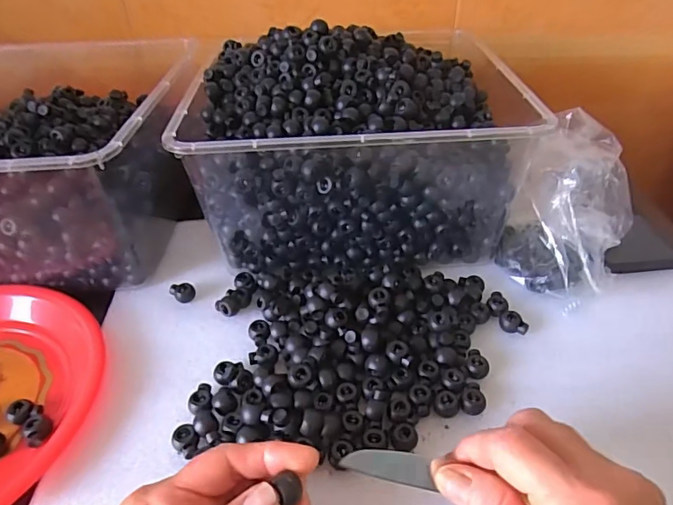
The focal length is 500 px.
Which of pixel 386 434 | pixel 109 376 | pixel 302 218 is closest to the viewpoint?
pixel 386 434

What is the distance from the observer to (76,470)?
0.321 metres

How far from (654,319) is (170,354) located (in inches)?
15.37

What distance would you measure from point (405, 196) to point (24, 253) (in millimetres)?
324

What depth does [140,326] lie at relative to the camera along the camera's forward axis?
0.414 m

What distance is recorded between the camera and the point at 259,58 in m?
0.476

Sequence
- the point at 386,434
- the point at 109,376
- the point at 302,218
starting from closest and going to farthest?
the point at 386,434 < the point at 109,376 < the point at 302,218

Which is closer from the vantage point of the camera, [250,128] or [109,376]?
[109,376]

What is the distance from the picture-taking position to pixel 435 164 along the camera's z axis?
39.7 cm

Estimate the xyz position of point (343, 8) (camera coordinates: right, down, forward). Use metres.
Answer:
(0.009, -0.328, 0.667)

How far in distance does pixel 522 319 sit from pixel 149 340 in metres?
0.302

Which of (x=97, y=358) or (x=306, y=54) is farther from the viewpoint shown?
(x=306, y=54)

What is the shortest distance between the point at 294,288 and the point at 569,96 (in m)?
0.646

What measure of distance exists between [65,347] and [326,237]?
22.6 centimetres

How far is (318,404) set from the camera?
34.4 cm

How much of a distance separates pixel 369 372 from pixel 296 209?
0.474ft

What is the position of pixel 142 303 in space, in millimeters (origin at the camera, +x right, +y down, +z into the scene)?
(-170, 45, 435)

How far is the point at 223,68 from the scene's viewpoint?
0.480 m

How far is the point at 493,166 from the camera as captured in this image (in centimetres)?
43.2

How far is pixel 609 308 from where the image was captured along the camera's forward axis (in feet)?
1.355

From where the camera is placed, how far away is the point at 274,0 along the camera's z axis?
66.4 cm

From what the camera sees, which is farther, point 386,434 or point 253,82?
point 253,82

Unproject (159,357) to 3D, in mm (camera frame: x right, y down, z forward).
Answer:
(-138, 82, 389)
